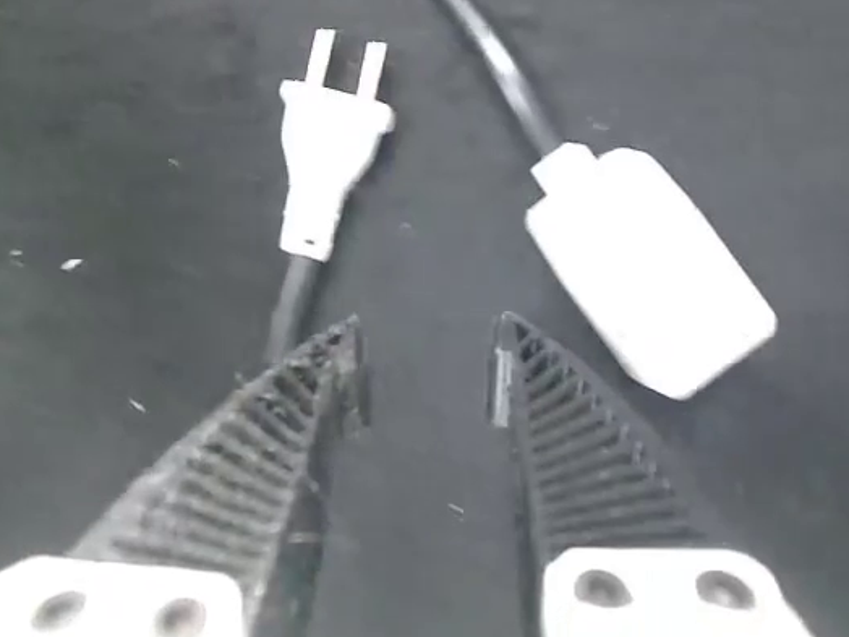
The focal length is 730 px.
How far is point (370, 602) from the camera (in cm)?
17.4
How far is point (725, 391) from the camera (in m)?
0.17
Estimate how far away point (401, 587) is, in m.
0.17
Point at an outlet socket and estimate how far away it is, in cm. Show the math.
Pixel: (648, 268)
Opposite edges: (559, 149), (722, 371)
Span in pixels = √((722 − 559)² + (371 − 149)²) = 275 px
True span ≈ 5.9 cm
Depth = focal length × true span ÷ span in pixels = 730 × 5.9 ÷ 275 = 15.7 cm
